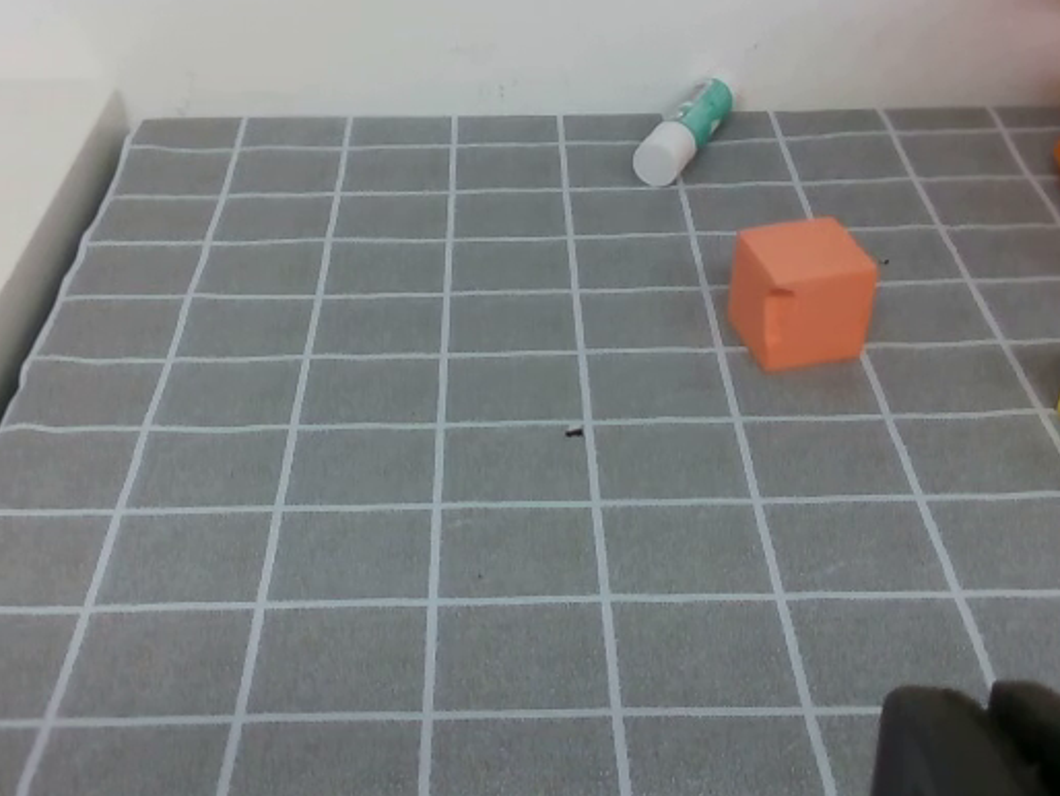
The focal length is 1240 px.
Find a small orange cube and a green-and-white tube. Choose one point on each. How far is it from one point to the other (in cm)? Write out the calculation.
Small orange cube: pixel (803, 275), depth ≈ 41.7 cm
Green-and-white tube: pixel (669, 147), depth ≈ 52.3 cm
Gap in the image plane ≈ 7.5 cm
Depth gap = 52.3 - 41.7 = 10.6 cm
Straight-line distance = sqrt(gap in the image plane^2 + depth gap^2) = sqrt(7.5^2 + 10.6^2) = 13.0 cm
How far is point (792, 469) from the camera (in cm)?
39.6
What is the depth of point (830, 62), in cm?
56.6
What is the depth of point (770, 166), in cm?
54.1
